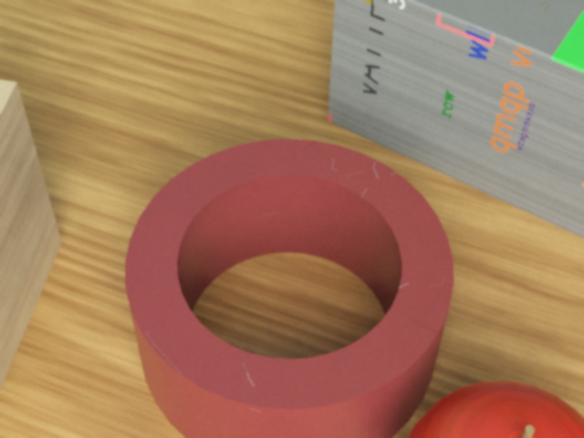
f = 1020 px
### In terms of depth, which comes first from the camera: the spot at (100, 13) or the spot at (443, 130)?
the spot at (443, 130)

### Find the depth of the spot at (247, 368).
32.1 centimeters

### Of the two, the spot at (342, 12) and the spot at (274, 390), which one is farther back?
the spot at (342, 12)

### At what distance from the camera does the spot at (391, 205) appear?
36.1 centimeters

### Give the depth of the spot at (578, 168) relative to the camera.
38.7 centimeters

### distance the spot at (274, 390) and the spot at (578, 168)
15.2 centimeters

